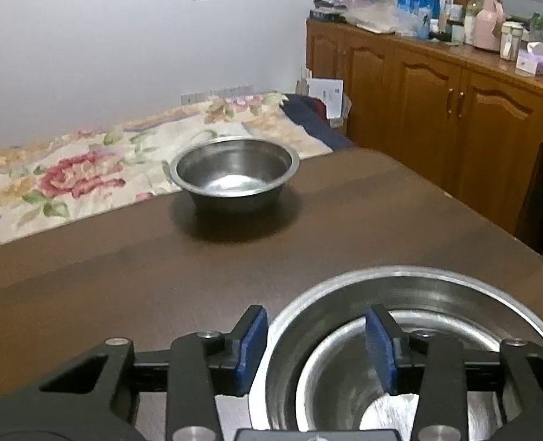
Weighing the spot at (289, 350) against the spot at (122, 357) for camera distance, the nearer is the spot at (122, 357).
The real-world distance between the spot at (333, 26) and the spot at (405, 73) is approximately 0.58 m.
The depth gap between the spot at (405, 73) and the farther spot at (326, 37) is 0.45 m.
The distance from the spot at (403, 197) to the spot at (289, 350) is 0.26 m.
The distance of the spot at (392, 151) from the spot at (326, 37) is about 0.74 m.
